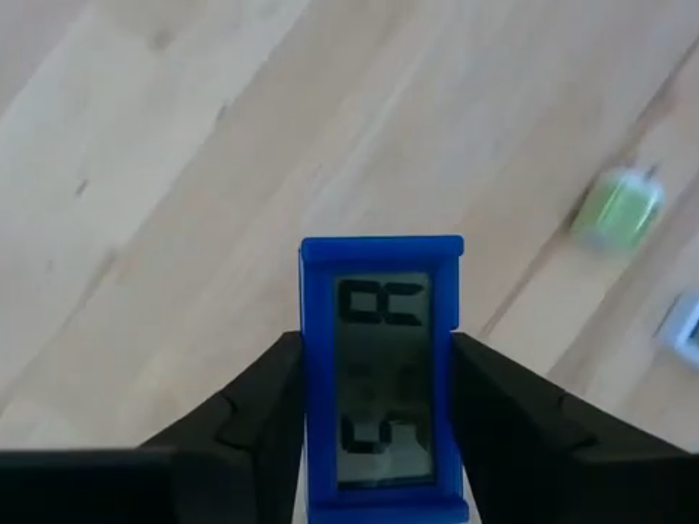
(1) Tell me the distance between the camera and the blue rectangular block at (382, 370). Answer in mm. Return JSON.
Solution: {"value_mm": 101}
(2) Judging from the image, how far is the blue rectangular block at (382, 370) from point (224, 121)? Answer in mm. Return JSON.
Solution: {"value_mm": 194}
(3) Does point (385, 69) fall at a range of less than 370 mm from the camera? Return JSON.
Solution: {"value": true}
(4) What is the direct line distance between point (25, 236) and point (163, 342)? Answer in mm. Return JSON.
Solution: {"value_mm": 92}
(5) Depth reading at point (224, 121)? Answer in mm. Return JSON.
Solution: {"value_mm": 251}
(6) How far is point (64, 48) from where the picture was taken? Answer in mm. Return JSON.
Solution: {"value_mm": 241}
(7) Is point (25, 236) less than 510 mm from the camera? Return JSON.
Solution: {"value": true}
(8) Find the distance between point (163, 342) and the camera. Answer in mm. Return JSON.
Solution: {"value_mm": 250}
